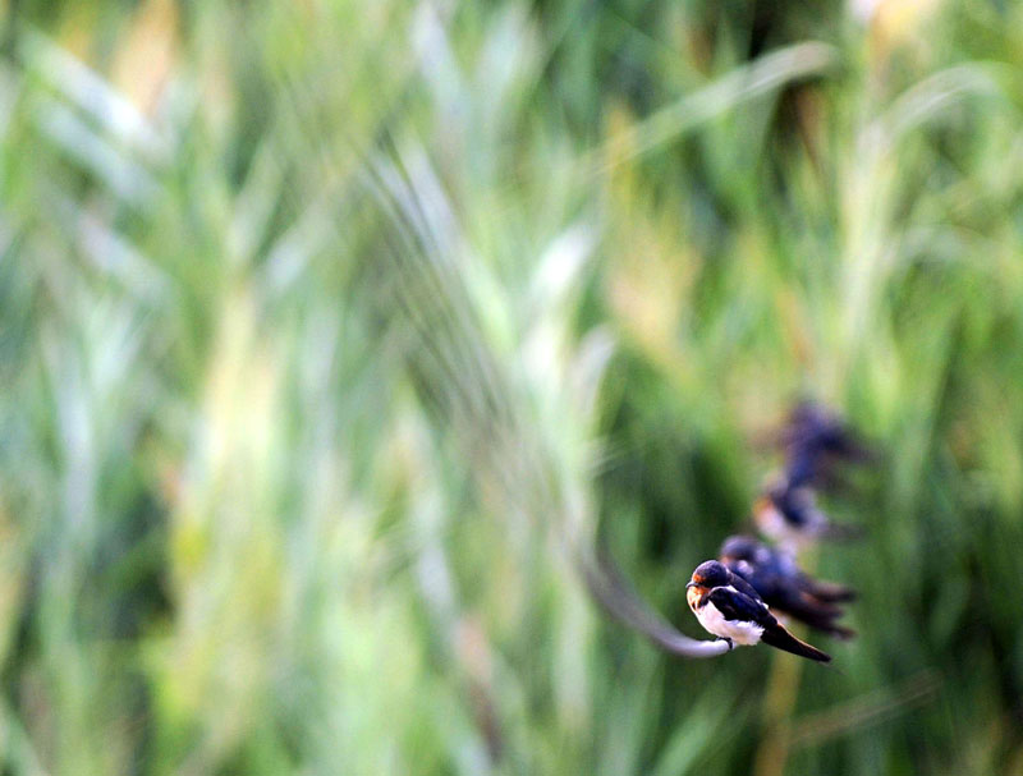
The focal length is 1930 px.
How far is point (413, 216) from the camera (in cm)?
210.8
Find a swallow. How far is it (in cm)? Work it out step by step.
Pixel: (739, 613)
Opposite edges: (691, 579), (829, 661)
Apparent size = √((829 - 691)² + (661 - 579)²) = 161 px
Actual size ≈ 14.5 cm
Distance = focal length · actual size / apparent size = 1930 · 14.5 / 161 = 173.8 cm
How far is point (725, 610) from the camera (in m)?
1.742
